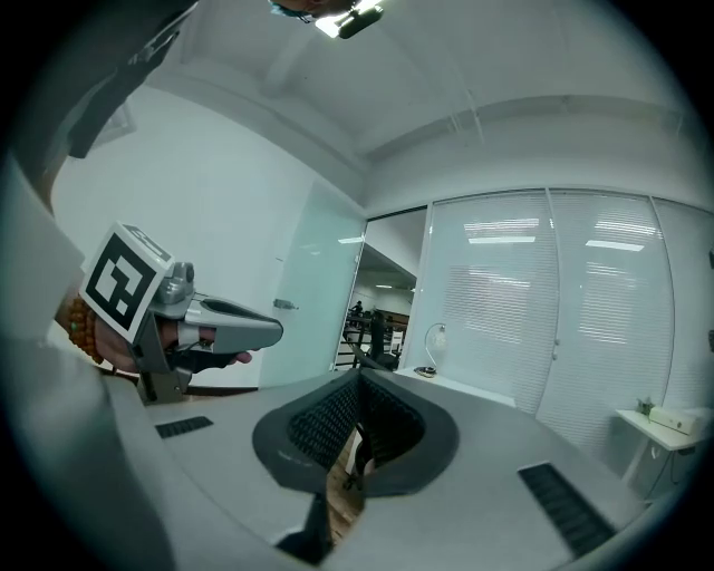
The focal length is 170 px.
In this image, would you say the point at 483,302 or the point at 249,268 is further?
the point at 249,268

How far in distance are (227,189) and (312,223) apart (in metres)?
0.837

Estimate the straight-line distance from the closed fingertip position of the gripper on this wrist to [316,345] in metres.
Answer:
1.843

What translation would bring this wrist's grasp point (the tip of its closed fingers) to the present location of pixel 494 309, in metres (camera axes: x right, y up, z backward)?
(0.954, -0.122, -0.869)

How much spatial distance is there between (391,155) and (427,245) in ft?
5.326

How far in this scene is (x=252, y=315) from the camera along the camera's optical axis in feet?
0.655

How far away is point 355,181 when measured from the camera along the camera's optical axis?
211.4 cm

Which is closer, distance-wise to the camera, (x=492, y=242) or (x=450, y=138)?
(x=492, y=242)

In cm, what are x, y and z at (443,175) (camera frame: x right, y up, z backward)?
(87.1, 111.1, -143.9)

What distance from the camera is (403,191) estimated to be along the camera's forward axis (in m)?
1.766

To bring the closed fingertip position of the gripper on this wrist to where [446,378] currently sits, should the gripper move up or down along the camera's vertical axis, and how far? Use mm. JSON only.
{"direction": "down", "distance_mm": 643}

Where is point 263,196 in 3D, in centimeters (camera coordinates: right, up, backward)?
(-82.1, 76.3, -126.1)

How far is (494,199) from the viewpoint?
1.083m

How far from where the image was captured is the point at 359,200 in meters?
2.195

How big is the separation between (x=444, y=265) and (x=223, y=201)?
1876 millimetres

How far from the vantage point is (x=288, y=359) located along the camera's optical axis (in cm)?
157.1

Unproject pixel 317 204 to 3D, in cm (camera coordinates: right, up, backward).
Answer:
(-41.9, 82.0, -161.3)

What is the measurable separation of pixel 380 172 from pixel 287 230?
5.252ft

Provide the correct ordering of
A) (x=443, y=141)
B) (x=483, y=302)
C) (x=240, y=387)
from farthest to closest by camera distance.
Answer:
(x=443, y=141) → (x=240, y=387) → (x=483, y=302)

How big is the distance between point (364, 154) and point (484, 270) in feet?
7.084

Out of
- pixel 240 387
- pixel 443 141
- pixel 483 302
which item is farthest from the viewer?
pixel 443 141

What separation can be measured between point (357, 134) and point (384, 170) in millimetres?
602

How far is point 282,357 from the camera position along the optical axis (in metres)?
1.530

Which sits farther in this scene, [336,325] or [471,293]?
[336,325]

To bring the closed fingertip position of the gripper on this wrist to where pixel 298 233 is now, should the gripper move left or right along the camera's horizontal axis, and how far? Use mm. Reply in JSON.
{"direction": "left", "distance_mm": 563}

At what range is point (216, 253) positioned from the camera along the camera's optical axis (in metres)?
1.081

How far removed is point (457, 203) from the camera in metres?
1.317
